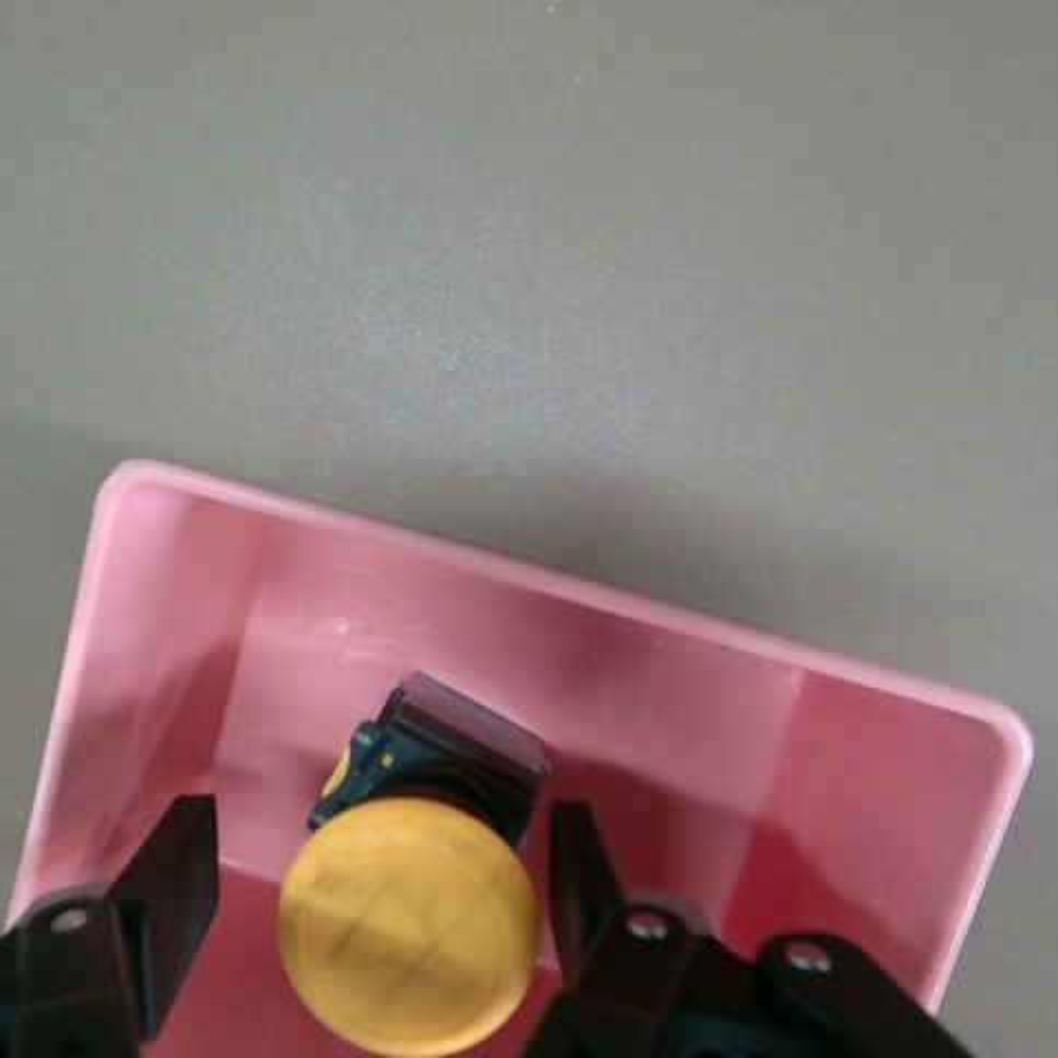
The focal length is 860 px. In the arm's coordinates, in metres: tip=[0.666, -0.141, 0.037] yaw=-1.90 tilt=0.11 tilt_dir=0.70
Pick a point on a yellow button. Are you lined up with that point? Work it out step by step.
Yellow button: at (406, 915)
Spot straight below the gripper: (387, 842)
Offset right in the image ≈ 0.010 m
Offset up in the image ≈ 0.009 m, after correcting for the viewing angle (in raw pixels, the point is below the landing spot)
Image right, in the arm's axes = (cos(yaw), sin(yaw)) = (cos(-1.90), sin(-1.90)) = (-0.323, -0.946)
Image up, in the arm's axes = (-sin(yaw), cos(yaw)) = (0.946, -0.323)
Move = offset right × image right + offset up × image up = 0.010 × (-0.323, -0.946) + 0.009 × (0.946, -0.323) = (0.005, -0.012) m
Goal = tip + move = (0.666, -0.141) + (0.005, -0.012) = (0.671, -0.153) m
Length of the move = √(0.005² + (-0.012)²) = 0.013 m
Lined up (within 0.02 m)? 0.013 < 0.02, so yes
